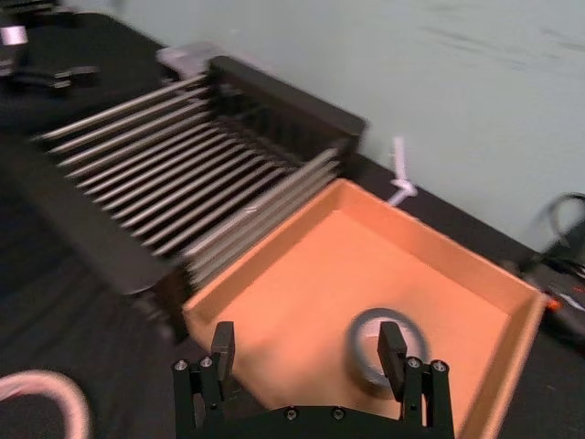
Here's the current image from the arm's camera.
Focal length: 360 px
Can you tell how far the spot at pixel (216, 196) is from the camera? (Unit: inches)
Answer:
14.7 inches
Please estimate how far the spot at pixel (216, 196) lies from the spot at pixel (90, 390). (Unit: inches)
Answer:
7.9 inches
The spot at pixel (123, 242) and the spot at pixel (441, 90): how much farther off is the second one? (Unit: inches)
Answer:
5.0 inches
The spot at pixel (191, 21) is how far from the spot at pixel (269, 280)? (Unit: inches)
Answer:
18.5 inches
